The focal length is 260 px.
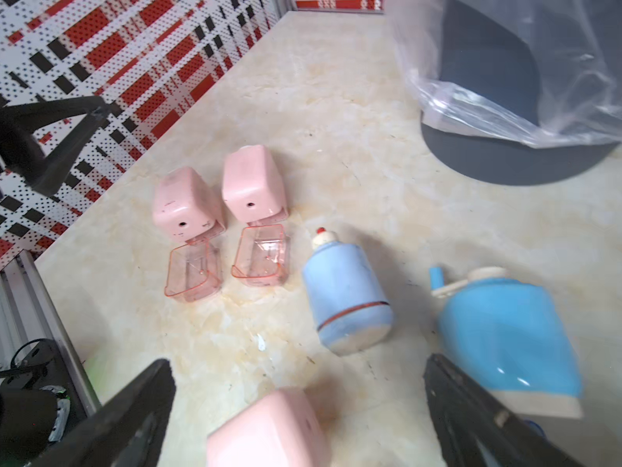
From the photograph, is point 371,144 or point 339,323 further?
point 371,144

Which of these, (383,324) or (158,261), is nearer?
(383,324)

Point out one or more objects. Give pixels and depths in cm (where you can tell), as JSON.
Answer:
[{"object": "bright blue sharpener", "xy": [506, 336], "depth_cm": 16.0}, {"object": "outer sharpener", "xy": [185, 202], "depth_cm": 28.2}, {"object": "inner sharpener", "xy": [253, 186], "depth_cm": 27.1}, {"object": "outer tray", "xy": [195, 275]}, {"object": "inner tray", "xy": [262, 258], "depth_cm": 31.6}, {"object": "pale blue sharpener", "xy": [346, 294], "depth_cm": 18.4}]

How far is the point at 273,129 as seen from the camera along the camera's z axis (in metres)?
0.428

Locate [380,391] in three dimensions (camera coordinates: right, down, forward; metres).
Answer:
(0.059, 0.127, 0.231)

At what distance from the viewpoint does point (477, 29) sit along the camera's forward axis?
180mm

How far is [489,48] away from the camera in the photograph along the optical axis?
188 mm

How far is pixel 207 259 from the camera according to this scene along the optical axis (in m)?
0.319

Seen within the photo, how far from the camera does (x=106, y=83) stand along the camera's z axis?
436 mm

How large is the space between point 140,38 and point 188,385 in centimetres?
54.1

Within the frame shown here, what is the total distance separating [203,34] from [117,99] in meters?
0.220

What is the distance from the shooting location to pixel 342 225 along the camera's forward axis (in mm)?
315

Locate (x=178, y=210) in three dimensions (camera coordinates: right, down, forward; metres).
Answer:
(-0.148, -0.024, 0.282)

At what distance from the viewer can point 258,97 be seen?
481 millimetres

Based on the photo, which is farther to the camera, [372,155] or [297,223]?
[372,155]

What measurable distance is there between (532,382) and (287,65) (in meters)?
0.549

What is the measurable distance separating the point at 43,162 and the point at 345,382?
29.4cm

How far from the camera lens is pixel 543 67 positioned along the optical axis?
0.172 meters
